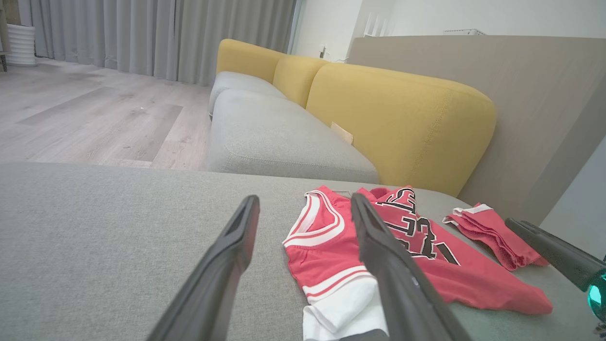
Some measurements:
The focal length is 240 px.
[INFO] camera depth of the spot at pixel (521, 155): 74.9 centimeters
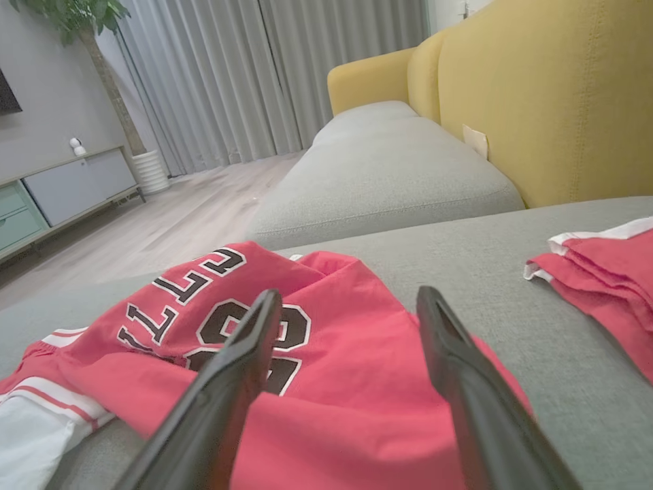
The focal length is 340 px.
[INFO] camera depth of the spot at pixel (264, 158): 389.4 centimeters
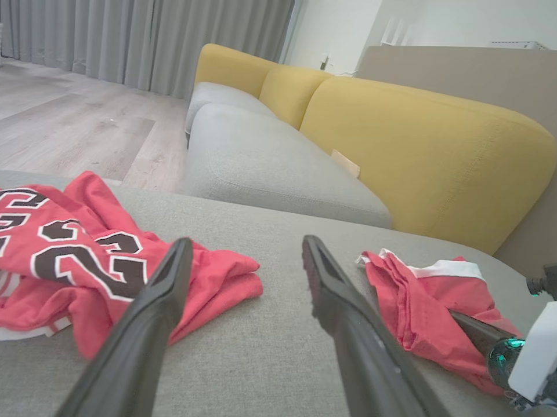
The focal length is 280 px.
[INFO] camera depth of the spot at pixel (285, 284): 30.9 centimeters
